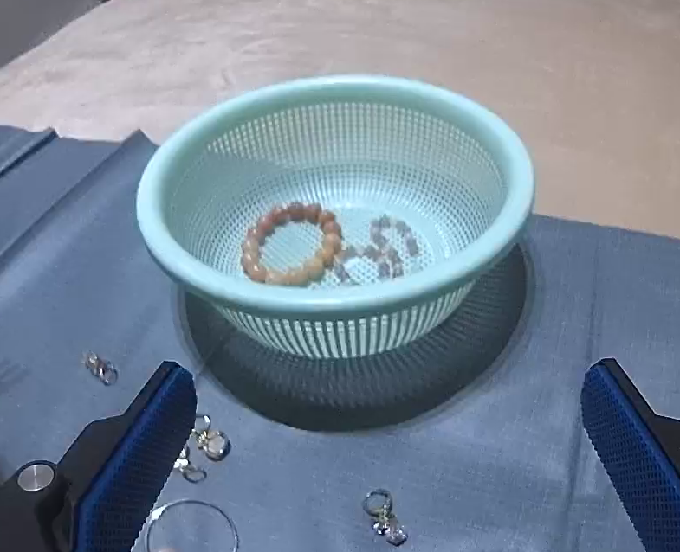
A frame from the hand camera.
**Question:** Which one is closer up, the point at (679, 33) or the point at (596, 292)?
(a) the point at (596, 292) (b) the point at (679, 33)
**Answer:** a

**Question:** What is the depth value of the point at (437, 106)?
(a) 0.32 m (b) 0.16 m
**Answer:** a

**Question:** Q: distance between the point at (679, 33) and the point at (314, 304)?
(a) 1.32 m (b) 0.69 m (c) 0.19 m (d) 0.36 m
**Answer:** b

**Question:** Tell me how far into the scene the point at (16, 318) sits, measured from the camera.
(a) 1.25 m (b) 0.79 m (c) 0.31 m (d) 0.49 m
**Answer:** c

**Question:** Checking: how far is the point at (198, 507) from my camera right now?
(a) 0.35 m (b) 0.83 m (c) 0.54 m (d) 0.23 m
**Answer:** d

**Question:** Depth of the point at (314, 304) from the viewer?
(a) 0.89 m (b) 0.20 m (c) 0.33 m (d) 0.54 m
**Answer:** b

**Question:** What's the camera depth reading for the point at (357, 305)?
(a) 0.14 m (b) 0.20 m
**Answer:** b

